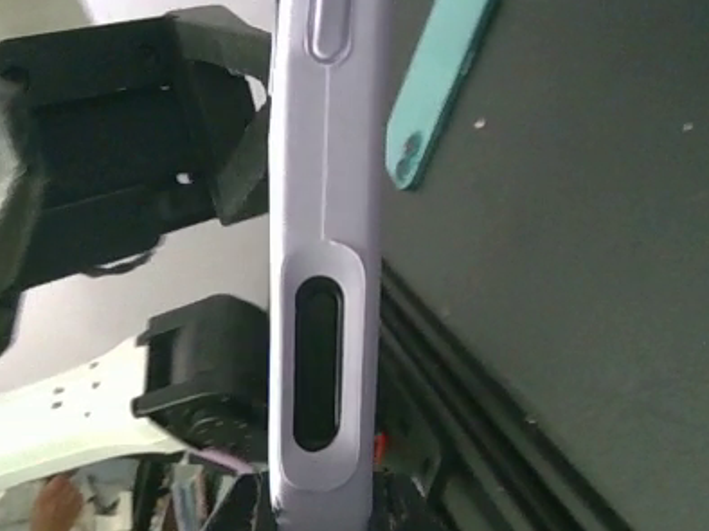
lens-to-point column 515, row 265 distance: 36 cm
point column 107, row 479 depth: 135 cm
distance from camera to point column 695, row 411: 25 cm
